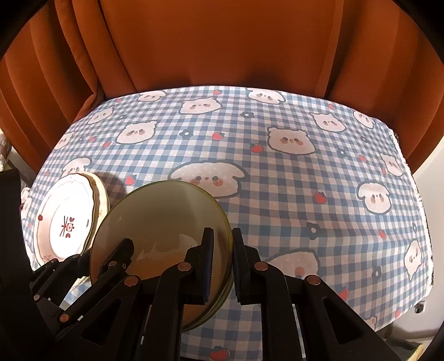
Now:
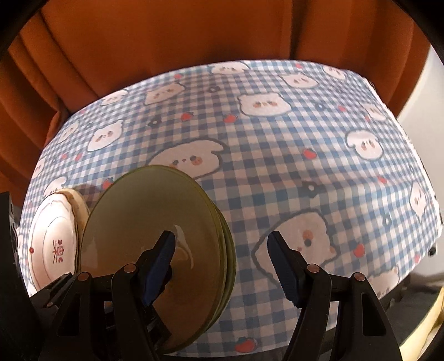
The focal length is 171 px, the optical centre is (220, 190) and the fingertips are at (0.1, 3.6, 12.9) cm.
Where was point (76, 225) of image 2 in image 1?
[94, 210]
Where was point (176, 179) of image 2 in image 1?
[202, 198]
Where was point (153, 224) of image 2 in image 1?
[171, 233]
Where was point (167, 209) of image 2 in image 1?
[187, 224]
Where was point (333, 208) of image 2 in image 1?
[329, 253]
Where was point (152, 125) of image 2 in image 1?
[184, 136]
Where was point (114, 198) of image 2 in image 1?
[141, 199]
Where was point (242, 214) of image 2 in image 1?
[247, 240]
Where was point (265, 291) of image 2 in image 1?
[250, 311]
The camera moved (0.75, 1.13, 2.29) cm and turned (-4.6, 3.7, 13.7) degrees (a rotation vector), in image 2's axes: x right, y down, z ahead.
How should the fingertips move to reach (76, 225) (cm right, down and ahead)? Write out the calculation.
In image 1: (94, 210)
Lens distortion: too large to triangulate
Depth ≈ 15.7 cm
Right of the camera ≈ -18.3 cm
Down from the camera ≈ 4.4 cm
From the fingertips = (right, down, depth) - fingertips = (-18.3, 4.4, 15.7) - (0.1, 3.6, 12.9) = (-18.4, 0.8, 2.8) cm
Would the fingertips close on that exact spot? no
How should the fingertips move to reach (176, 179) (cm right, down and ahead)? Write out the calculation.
In image 1: (202, 198)
Lens distortion: small
Without the rotation = (202, 198) rotated by (4.6, -3.7, -13.7) degrees = (192, 190)
Disparity in x = 192 - 176 = 16 px
Pixels from centre = 192 - 220 = -28 px
Depth = (focal length × move right - pixels from centre × move ahead) / disparity = (171 × 0.75 - (-28) × 2.29) / 16 = (128.25 - (-64.12)) / 16 = 192.37 / 16 = 12.0 cm
Right of the camera = (x - centre x) × depth / focal length = (176 - 220) × 12.0 / 171 = -3.1 cm
Down from the camera = (y - centre y) × depth / focal length = (179 - 190) × 12.0 / 171 = -0.8 cm
From the fingertips = (right, down, depth) - fingertips = (-3.1, -0.8, 12.0) - (0.1, 3.6, 12.9) = (-3.2, -4.4, -0.9) cm
Would the fingertips close on that exact spot? no
